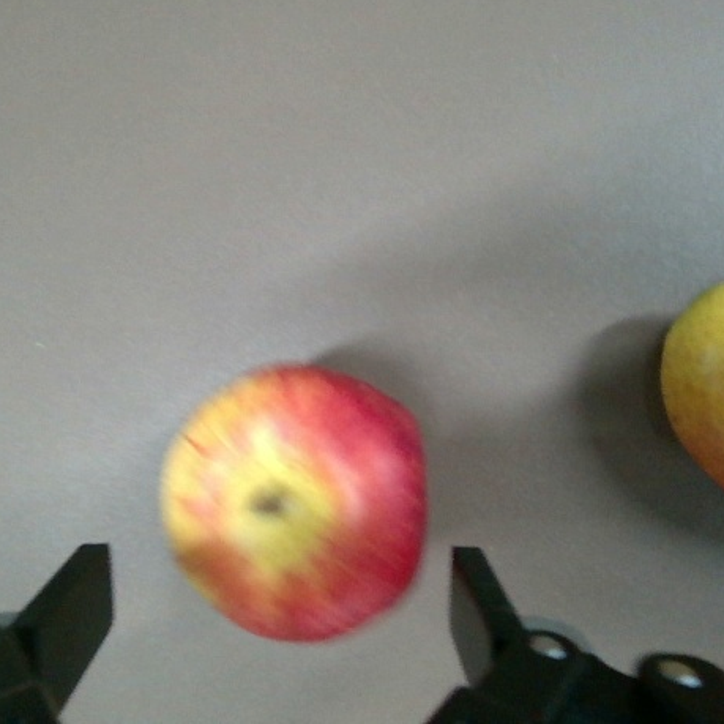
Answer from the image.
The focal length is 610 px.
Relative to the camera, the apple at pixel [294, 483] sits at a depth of 14.4 centimetres.
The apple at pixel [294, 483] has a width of 6.7 centimetres.
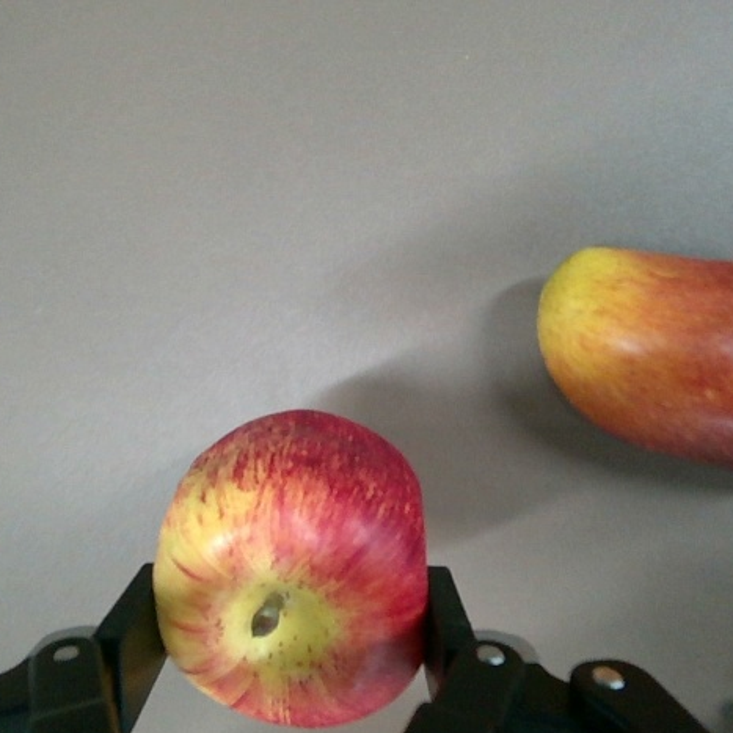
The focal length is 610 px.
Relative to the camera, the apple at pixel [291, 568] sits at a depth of 13.0 centimetres.
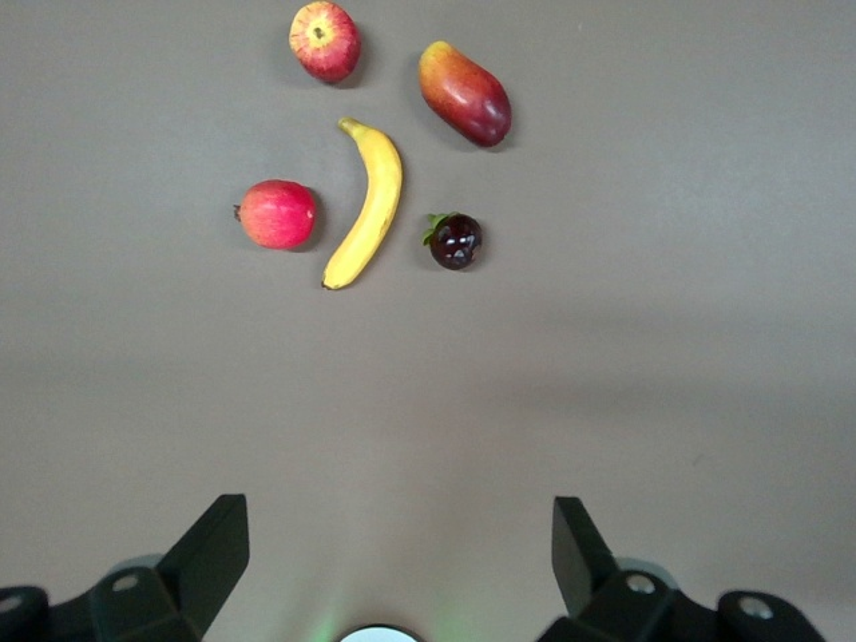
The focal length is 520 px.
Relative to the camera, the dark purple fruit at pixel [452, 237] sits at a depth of 55.5 centimetres.
